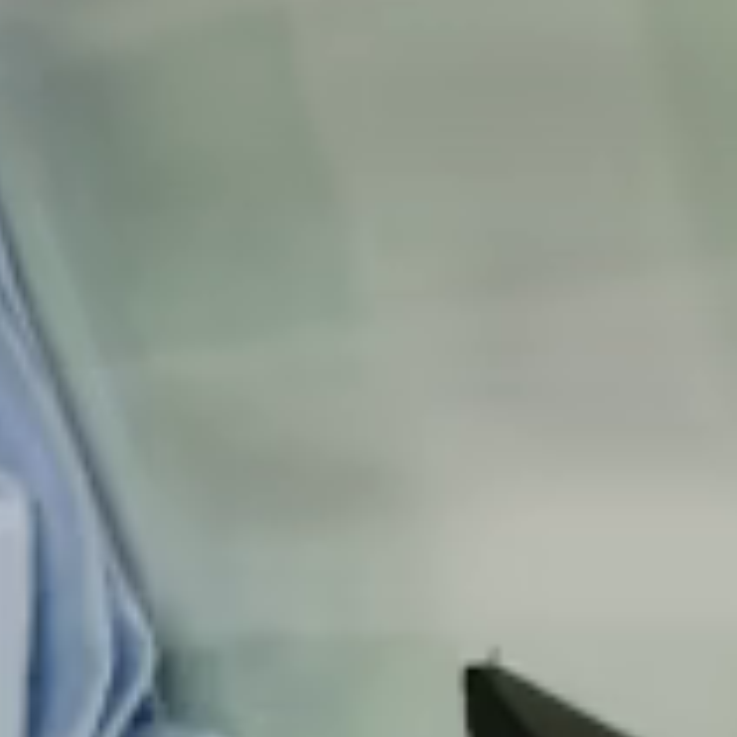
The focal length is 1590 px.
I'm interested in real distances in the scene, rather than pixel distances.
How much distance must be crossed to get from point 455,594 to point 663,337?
43mm

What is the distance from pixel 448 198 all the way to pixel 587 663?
5.7 cm

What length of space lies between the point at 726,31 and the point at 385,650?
86 millimetres

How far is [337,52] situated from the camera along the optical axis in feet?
0.618

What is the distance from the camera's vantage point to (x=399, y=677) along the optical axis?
206 millimetres

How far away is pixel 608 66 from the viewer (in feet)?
0.578

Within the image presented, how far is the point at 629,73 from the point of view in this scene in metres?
0.176

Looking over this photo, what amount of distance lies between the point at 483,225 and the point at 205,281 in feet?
0.124

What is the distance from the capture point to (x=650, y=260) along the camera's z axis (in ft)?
0.592

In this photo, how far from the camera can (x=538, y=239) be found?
0.185m

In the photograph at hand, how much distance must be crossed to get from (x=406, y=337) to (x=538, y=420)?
0.061 ft

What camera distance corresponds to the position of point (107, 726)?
0.220 m

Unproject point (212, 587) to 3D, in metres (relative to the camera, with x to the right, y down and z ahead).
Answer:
(-0.021, 0.030, 0.214)

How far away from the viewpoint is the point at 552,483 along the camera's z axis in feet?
0.620

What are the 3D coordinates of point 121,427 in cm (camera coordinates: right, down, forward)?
(-3.3, 0.8, 21.4)

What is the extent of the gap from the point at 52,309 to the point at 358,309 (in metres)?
0.045

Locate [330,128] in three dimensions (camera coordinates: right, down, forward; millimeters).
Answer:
(-5, -29, 191)

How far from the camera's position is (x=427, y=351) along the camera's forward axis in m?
0.193
